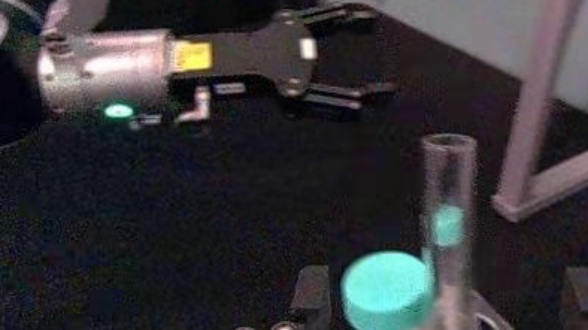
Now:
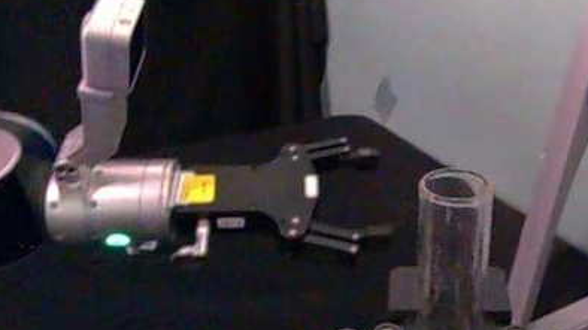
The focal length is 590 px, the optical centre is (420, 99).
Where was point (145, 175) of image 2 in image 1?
[138, 45]
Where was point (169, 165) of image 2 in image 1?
[162, 34]
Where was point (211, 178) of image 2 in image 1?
[206, 46]
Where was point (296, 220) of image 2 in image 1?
[295, 81]
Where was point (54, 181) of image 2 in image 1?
[45, 53]
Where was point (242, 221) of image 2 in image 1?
[242, 86]
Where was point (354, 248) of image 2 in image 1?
[356, 104]
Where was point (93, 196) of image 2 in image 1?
[87, 66]
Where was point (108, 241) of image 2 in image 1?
[109, 111]
